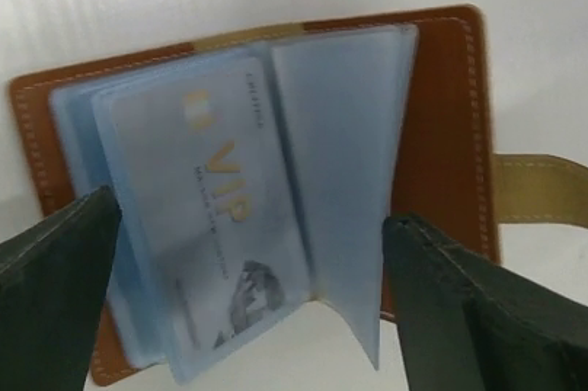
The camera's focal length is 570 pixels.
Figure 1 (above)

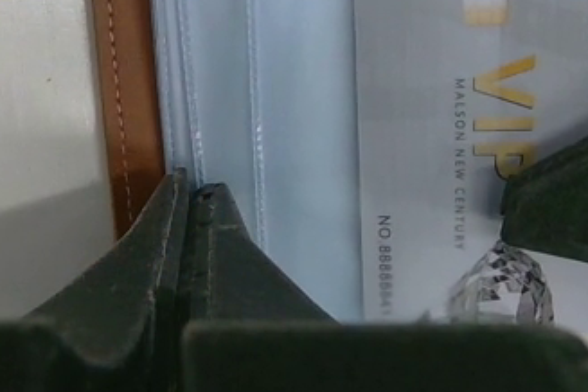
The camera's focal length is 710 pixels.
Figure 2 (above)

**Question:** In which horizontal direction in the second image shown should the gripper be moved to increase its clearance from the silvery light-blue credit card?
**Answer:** Left

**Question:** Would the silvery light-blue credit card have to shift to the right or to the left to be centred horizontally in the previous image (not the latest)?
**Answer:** Right

